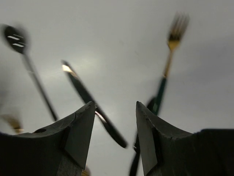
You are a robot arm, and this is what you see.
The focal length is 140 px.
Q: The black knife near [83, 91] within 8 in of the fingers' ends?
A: Yes
